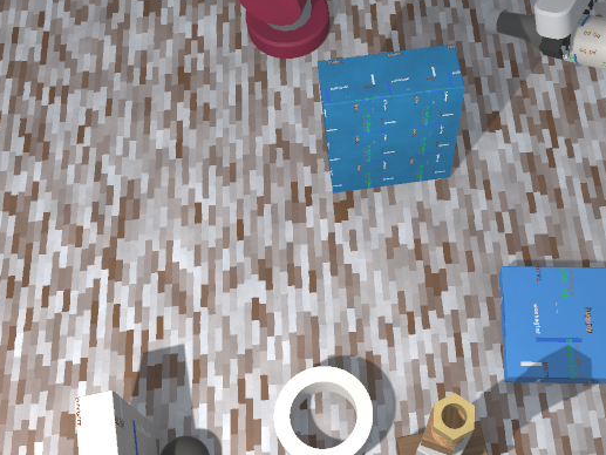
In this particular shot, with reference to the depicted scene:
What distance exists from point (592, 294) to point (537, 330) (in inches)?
3.28

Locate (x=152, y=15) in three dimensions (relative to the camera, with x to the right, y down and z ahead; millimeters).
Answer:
(-222, -315, 1244)

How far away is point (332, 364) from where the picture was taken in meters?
0.995

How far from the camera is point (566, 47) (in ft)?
3.220

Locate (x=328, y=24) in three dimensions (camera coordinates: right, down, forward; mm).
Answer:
(38, -295, 1190)

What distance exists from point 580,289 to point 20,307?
69.8cm

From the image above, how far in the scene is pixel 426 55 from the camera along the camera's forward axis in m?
0.920

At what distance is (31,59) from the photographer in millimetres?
1226

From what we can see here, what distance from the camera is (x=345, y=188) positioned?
1.083 metres

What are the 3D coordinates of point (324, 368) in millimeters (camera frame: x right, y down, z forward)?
(25, 163, 944)

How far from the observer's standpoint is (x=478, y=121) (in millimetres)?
1122

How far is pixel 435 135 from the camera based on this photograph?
986 millimetres

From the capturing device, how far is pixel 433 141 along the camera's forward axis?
39.28 inches

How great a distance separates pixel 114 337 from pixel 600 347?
1.937 feet

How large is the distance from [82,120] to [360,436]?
0.596m

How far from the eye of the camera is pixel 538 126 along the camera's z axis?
1.111 m
